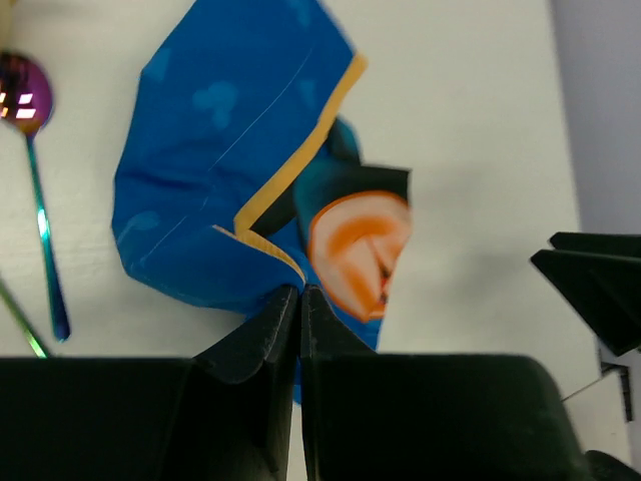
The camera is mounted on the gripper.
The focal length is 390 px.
1. the blue cloth near (x=211, y=170) or the iridescent spoon near (x=40, y=221) nearer to camera
Between the blue cloth near (x=211, y=170) and the iridescent spoon near (x=40, y=221), the one more in the foreground is the iridescent spoon.
2. So how far away from us is the point at (x=326, y=233) in this picture? Roughly is fine.
The depth of the point at (x=326, y=233) is 15 inches.
3. Less than 3 inches between the lens and the point at (x=296, y=407)? Write 1 for yes and 0 for no.
1
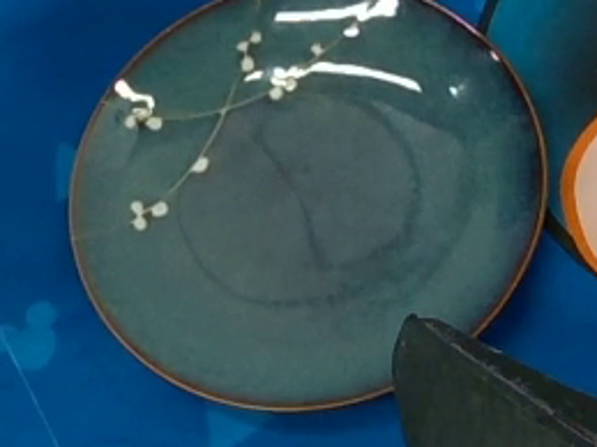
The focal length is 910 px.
4. the point at (x=588, y=438) or the point at (x=236, y=61) nearer to camera
Between the point at (x=588, y=438) and the point at (x=236, y=61), the one more in the foreground is the point at (x=588, y=438).
5. So how far away from us is the point at (x=291, y=261) in this picture? Roughly is fine.
The depth of the point at (x=291, y=261) is 17 inches.
6. Less than 24 inches between the lens and the plate near (x=310, y=199)? Write 1 for yes and 0 for no.
1
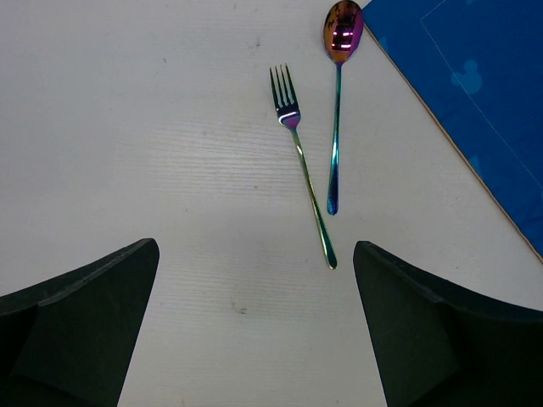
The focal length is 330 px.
7. So how far away from us is the point at (x=411, y=103) in this picture? Roughly is fine.
The depth of the point at (x=411, y=103) is 13 inches.
8. Less than 20 inches between the lens and the iridescent fork near (x=301, y=157)? Write 1 for yes and 0 for no.
1
